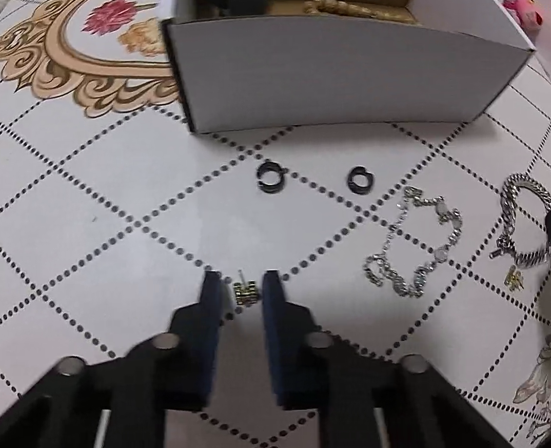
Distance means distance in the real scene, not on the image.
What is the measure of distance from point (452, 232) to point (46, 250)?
8.15 inches

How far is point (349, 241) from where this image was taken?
142 millimetres

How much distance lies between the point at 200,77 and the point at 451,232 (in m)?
0.142

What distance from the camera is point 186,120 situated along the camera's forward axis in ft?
0.454

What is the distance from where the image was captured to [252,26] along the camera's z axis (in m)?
0.090

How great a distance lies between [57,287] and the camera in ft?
0.399

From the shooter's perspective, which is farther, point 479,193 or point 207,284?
point 479,193

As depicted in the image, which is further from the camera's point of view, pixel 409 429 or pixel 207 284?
pixel 207 284

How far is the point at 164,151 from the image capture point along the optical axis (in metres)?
0.146

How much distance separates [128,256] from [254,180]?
68mm

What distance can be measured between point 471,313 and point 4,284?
24.4 centimetres

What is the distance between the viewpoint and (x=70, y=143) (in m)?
0.143

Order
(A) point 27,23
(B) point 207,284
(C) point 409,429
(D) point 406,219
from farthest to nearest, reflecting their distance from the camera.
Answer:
(A) point 27,23 > (D) point 406,219 > (B) point 207,284 > (C) point 409,429

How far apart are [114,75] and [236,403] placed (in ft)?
0.624

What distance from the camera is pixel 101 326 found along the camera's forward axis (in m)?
0.120

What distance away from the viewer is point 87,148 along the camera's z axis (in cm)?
14.3

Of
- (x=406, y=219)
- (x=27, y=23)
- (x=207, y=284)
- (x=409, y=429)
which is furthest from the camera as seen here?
(x=27, y=23)

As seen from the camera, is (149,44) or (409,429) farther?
(149,44)

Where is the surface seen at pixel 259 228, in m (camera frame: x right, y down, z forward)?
(-0.007, 0.002, 0.140)

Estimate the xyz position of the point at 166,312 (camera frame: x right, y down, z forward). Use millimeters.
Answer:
(-45, 39, 125)

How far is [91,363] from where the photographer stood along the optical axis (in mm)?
114

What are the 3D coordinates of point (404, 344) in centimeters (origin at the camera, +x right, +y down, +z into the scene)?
(6.0, 5.6, 13.0)

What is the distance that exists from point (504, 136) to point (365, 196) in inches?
5.07
